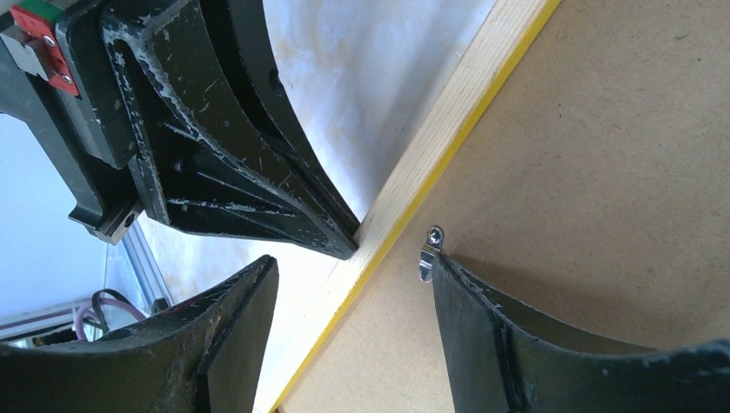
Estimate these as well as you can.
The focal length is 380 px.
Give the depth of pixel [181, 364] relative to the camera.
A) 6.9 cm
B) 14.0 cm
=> A
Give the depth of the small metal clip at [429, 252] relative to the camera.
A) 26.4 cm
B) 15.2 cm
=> B
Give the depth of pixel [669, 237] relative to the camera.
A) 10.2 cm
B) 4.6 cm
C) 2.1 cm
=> A
